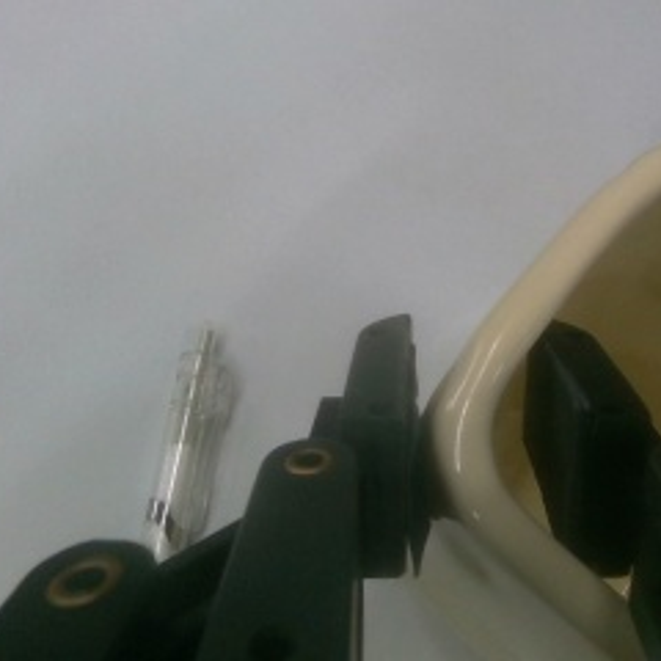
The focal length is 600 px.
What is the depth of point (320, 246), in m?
0.210
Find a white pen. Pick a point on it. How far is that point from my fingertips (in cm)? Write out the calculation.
Where the fingertips would meet: at (464, 370), depth ≈ 11.4 cm
White pen: at (205, 392), depth ≈ 18.1 cm
Forward = object depth − fingertip depth = 18.1 − 11.4 = 6.7 cm
Right of the fingertips ≈ -7.3 cm
Down from the fingertips ≈ 1.1 cm
Total distance = √(forward² + right² + down²) = √(6.7² + (-7.3)² + 1.1²) = 10.0 cm
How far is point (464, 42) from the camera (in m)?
0.266
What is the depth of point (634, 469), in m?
0.076
